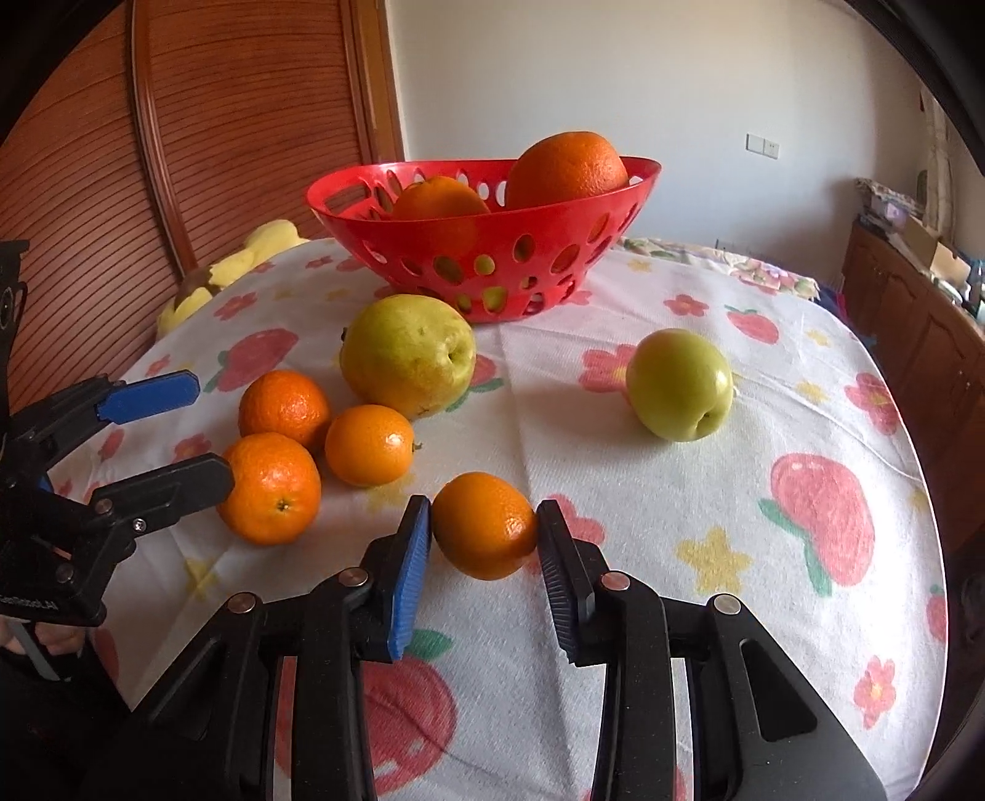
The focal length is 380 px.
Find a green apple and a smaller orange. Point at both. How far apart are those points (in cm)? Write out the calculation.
Green apple: at (678, 379), depth ≈ 14.1 cm
Smaller orange: at (370, 440), depth ≈ 14.3 cm
Difference across the image ≈ 12.6 cm
Depth difference = 14.3 - 14.1 = 0.2 cm
Straight-line distance = √(difference across the image² + depth difference²) = √(12.6² + 0.2²) = 12.6 cm
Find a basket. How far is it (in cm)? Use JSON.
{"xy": [500, 265], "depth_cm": 18.4}
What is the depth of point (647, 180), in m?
0.163
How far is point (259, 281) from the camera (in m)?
0.375
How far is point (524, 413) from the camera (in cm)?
18.8
